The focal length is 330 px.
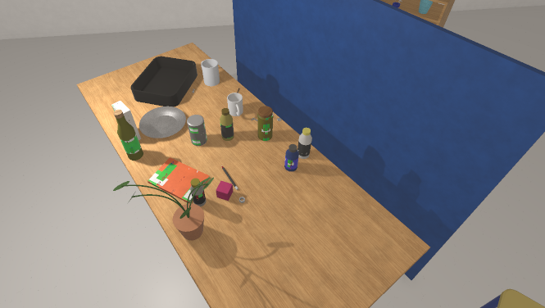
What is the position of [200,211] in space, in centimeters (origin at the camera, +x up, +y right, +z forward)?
(-18.2, -23.2, 104.9)

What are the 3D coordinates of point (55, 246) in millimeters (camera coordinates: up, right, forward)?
(-518, -1229, 1836)

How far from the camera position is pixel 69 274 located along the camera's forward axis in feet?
5.713

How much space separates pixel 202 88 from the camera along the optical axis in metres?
1.593

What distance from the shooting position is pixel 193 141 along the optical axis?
132.7 centimetres

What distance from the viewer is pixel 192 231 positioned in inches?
39.83

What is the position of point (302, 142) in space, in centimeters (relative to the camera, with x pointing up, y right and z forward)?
(4.3, 10.7, 125.5)

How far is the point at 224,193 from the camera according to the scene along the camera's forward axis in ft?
3.780

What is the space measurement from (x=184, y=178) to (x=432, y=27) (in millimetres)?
982

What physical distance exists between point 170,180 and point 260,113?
423mm

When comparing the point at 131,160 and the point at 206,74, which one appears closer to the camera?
the point at 131,160

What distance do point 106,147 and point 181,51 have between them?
100.5 cm

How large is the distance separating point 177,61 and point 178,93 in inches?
10.31

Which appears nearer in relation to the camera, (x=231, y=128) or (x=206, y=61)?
(x=231, y=128)

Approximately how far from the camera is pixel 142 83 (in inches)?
61.50

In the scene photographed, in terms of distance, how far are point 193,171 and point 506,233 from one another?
1848 millimetres

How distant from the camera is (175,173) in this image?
1239 millimetres

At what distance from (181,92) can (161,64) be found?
11.45 inches

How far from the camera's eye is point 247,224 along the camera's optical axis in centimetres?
112.6

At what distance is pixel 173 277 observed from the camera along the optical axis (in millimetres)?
1753
